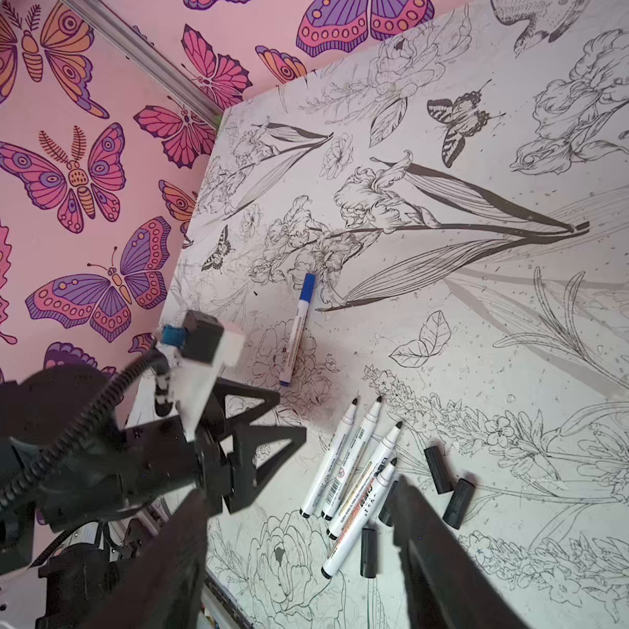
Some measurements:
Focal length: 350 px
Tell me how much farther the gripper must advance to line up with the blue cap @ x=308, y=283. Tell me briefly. 35.8 cm forward.
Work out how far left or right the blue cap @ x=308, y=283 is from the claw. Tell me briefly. Roughly 1.6 cm to the right for the blue cap @ x=308, y=283.
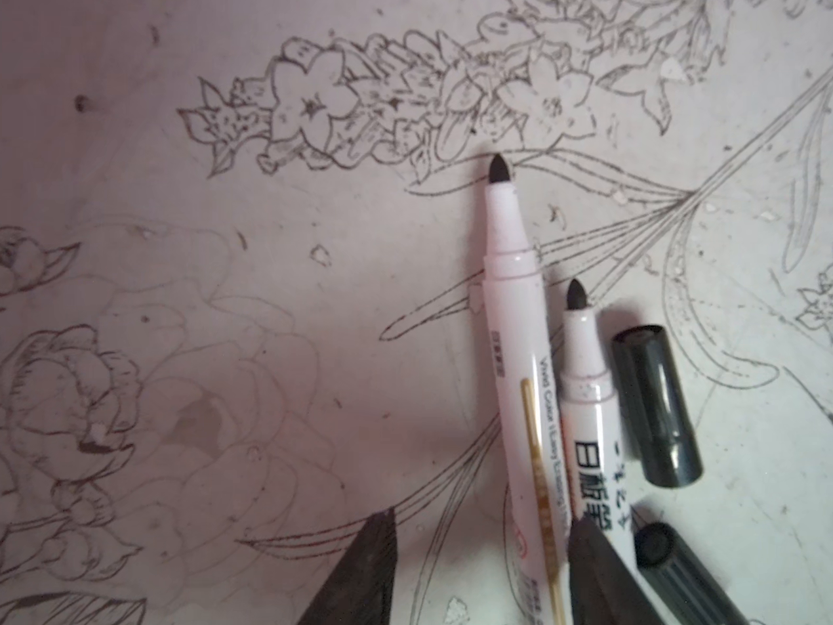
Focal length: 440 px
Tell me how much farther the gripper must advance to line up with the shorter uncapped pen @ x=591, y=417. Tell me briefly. 1.6 cm forward.
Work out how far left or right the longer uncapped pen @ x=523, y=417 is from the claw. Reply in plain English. Roughly 1.0 cm to the right for the longer uncapped pen @ x=523, y=417.
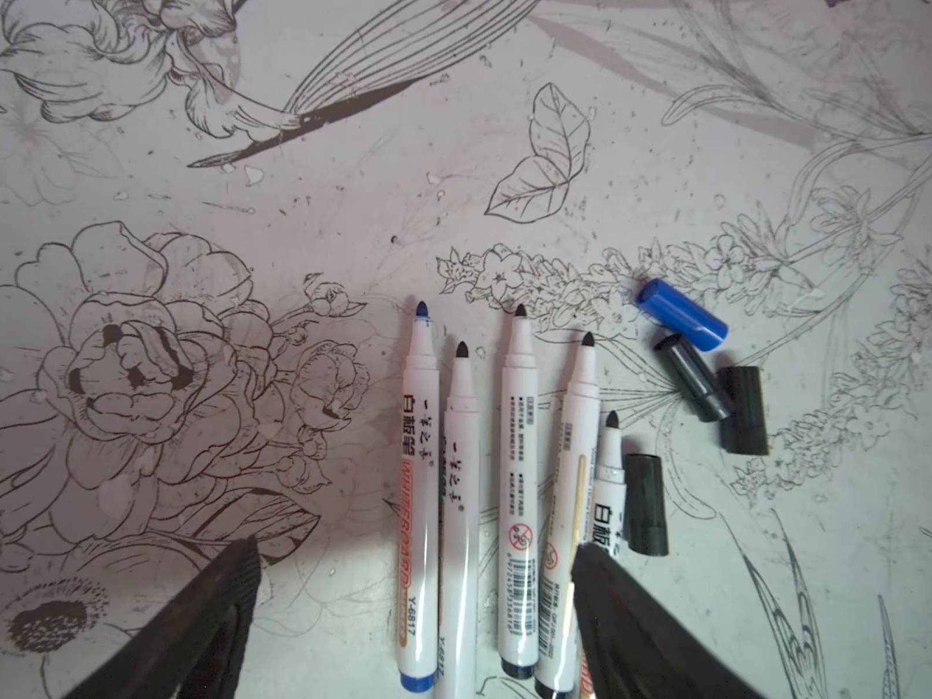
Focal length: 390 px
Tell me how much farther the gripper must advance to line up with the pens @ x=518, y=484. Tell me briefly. 4.6 cm forward.
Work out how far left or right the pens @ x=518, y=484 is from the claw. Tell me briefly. Roughly 4.0 cm to the right for the pens @ x=518, y=484.
